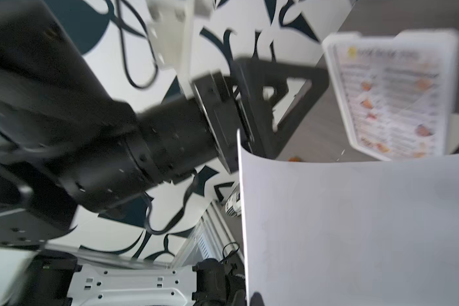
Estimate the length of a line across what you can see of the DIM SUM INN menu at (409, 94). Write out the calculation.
True size: about 16.2 cm
Edges: (337, 98), (454, 93)
Size in the image = sqrt((454 - 337)^2 + (98 - 93)^2) = 117 px
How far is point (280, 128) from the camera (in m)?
0.16
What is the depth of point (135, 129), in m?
0.15
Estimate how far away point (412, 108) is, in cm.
26.7
